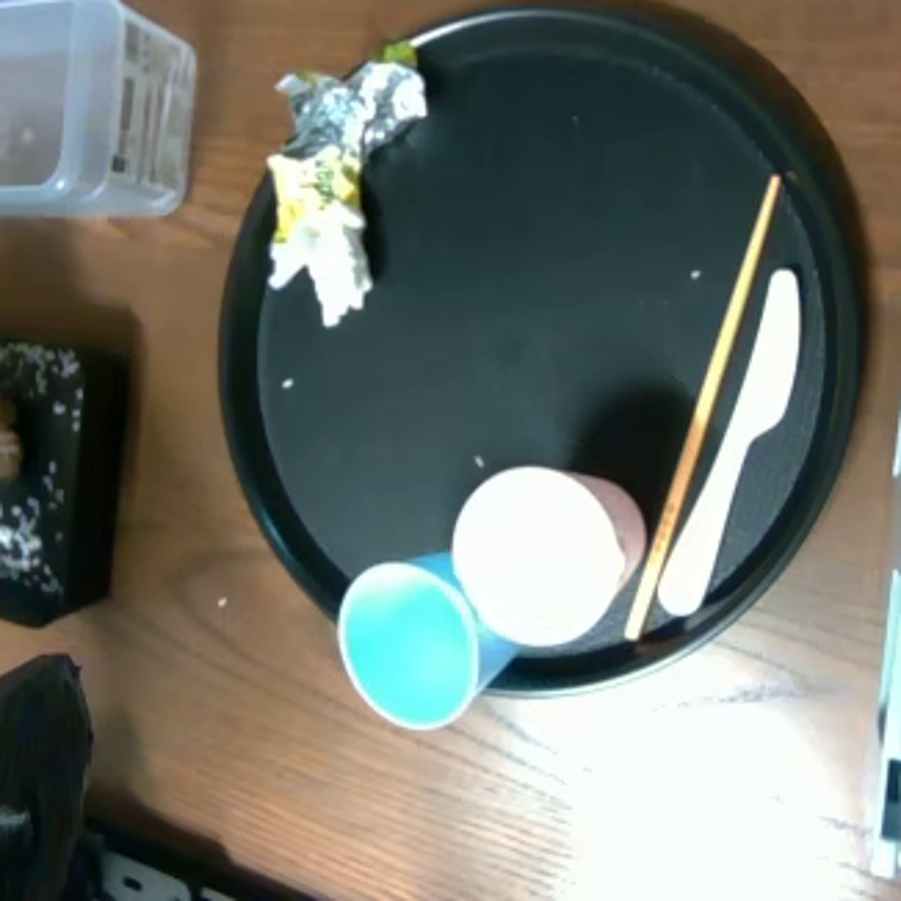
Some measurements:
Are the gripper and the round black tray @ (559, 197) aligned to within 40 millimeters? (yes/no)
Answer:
yes
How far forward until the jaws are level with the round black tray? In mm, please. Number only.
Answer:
407
